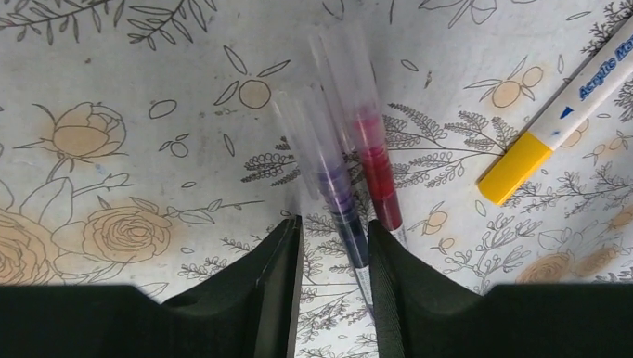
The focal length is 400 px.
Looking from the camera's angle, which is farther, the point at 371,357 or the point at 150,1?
the point at 371,357

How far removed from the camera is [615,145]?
17.3cm

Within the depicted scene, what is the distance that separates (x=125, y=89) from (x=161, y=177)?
3.0cm

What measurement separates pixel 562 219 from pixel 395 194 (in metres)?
0.11

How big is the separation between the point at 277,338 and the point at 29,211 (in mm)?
83

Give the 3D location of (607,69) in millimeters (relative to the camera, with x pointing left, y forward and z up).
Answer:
(-103, 133, 39)

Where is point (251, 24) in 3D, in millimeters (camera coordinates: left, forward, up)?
(17, 104, 40)

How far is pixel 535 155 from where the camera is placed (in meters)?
0.15

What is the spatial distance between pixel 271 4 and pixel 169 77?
3.3 centimetres

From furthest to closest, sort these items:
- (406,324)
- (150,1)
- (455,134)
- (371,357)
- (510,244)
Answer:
(371,357) → (510,244) → (455,134) → (150,1) → (406,324)

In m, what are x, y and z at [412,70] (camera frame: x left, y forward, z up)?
(-0.031, 0.124, 0.034)

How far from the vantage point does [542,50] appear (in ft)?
0.43

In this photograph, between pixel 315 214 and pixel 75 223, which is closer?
pixel 75 223

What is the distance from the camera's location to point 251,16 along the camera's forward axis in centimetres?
10.3

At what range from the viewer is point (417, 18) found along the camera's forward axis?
4.49 inches

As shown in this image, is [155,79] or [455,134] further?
[455,134]

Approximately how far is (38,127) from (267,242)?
0.221 ft

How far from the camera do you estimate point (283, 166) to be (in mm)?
135

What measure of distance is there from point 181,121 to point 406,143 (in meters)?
0.07

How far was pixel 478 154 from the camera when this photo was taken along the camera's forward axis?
0.507ft

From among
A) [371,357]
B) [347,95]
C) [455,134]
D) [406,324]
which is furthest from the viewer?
[371,357]

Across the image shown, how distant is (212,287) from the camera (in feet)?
0.27

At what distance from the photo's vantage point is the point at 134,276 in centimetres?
14.8
